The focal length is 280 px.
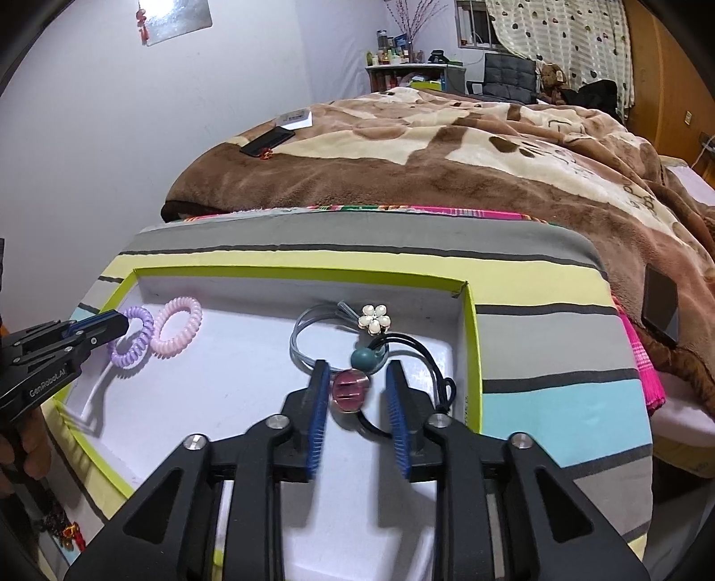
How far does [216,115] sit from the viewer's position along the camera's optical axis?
3.689 ft

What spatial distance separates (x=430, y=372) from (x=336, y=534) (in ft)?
0.308

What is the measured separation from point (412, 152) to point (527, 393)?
1.785 feet

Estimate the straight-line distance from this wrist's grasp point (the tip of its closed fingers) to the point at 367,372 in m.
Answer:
0.010

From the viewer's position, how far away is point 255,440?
0.205ft

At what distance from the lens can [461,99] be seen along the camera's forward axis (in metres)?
1.071

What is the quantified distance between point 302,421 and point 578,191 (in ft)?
1.886

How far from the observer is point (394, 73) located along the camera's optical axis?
1769 millimetres

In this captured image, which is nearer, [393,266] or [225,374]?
[225,374]

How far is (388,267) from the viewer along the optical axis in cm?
19.4

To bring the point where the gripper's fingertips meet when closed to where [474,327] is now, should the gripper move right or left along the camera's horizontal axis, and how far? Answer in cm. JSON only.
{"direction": "right", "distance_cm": 5.2}

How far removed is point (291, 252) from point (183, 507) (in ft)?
0.667

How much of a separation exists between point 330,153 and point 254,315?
20.87 inches

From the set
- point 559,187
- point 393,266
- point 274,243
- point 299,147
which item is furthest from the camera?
point 299,147

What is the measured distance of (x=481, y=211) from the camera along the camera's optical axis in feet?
0.768

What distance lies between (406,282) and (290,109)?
1.888 meters

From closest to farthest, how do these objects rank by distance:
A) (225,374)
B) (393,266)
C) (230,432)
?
(230,432)
(225,374)
(393,266)

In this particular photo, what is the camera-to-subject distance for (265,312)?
17.8cm

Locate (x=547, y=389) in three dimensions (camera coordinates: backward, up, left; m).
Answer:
(-0.115, -0.047, -0.102)

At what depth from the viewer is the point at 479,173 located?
0.419 m

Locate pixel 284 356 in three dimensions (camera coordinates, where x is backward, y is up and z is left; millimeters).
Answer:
(-154, -32, 42)

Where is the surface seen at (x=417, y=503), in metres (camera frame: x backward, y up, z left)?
(-0.093, -0.088, -0.027)

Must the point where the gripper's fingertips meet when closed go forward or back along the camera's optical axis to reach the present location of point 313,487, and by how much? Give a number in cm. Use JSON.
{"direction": "back", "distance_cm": 2.6}

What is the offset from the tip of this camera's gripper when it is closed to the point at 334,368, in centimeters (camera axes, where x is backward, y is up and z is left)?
(-1.0, 0.1, 1.2)

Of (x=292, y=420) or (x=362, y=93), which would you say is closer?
(x=292, y=420)

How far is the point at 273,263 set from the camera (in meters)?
0.215

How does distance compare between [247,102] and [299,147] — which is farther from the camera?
[247,102]
